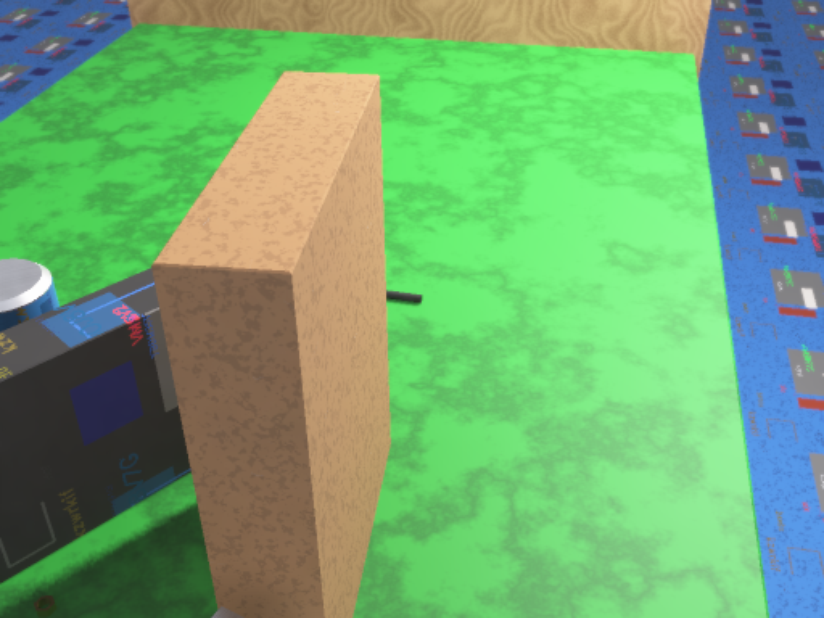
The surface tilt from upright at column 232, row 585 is 0°.
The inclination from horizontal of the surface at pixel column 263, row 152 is 0°.
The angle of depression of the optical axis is 34°.
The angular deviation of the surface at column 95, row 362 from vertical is 0°.
